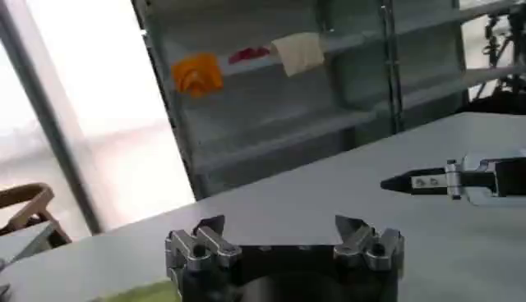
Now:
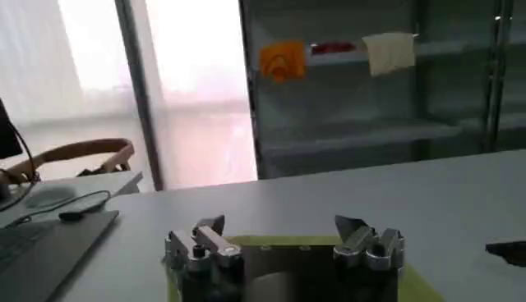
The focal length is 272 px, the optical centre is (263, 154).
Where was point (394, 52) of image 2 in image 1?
[304, 51]
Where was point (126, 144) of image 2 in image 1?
[41, 188]
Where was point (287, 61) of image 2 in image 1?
[201, 74]
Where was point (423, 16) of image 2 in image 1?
[325, 14]
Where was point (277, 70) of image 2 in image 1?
[193, 84]
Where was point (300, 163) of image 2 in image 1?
[239, 172]
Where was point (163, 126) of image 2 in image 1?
[86, 161]
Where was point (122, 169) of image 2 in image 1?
[41, 218]
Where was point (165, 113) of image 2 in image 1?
[85, 146]
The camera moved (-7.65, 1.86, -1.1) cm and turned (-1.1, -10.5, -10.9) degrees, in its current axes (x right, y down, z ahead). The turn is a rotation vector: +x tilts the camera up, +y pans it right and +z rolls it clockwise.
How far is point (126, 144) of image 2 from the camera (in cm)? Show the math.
Match in image 1: (41, 188)
Lens distortion: small
With the camera's turn undone = (41, 188) rotated by (1.1, 10.5, 10.9) degrees = (112, 146)
Shift in x = 112 - 126 = -14 px
Pixels from centre = 112 - 263 = -151 px
Depth = (focal length * move right - pixels from centre * move ahead) / shift = (272 * (-7.65) - (-151) * (-1.1)) / (-14) = (-2080.8 - 166.1) / (-14) = -2246.9 / (-14) = 160.5 cm
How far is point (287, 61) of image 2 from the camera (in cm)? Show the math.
Match in image 1: (201, 74)
Lens distortion: small
With the camera's turn undone = (201, 74) rotated by (1.1, 10.5, 10.9) degrees = (268, 64)
Shift in x = 268 - 287 = -19 px
Pixels from centre = 268 - 263 = 5 px
Depth = (focal length * move right - pixels from centre * move ahead) / shift = (272 * (-7.65) - 5 * (-1.1)) / (-19) = (-2080.8 - (-5.5)) / (-19) = -2075.3 / (-19) = 109.2 cm
